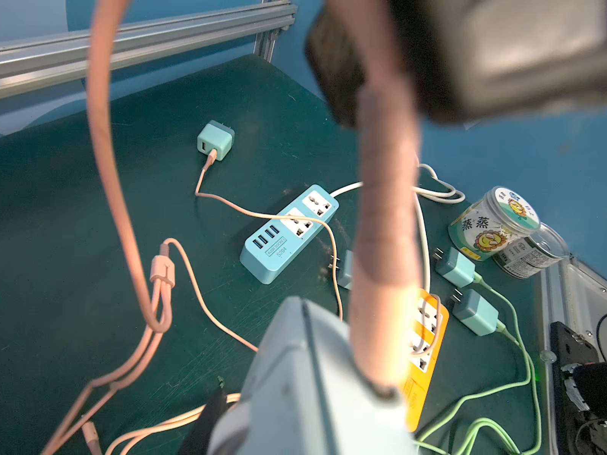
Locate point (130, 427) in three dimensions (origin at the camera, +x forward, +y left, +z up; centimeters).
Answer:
(17.7, 13.7, -14.7)

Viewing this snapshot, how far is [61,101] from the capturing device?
11.89 inches

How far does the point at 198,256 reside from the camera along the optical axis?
0.276 meters

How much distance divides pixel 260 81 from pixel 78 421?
0.556 meters

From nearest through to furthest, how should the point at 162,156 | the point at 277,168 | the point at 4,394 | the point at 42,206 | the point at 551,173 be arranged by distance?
the point at 4,394 < the point at 42,206 < the point at 162,156 < the point at 277,168 < the point at 551,173

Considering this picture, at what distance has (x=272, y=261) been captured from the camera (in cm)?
27.4

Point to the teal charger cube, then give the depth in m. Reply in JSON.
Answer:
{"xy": [214, 141], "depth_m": 0.351}

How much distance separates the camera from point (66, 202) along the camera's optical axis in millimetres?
254

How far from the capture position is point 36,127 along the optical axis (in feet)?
0.950

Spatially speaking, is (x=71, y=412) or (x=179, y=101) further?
(x=179, y=101)

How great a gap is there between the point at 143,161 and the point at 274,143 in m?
0.205

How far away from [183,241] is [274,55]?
519 mm

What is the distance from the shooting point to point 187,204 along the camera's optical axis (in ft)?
1.011

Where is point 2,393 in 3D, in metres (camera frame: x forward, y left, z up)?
(0.158, 0.226, -0.115)

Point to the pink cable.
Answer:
(104, 157)

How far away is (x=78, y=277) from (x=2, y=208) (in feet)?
0.358

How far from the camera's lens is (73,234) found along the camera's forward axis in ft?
0.782

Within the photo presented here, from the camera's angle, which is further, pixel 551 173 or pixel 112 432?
pixel 551 173

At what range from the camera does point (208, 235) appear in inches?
11.64
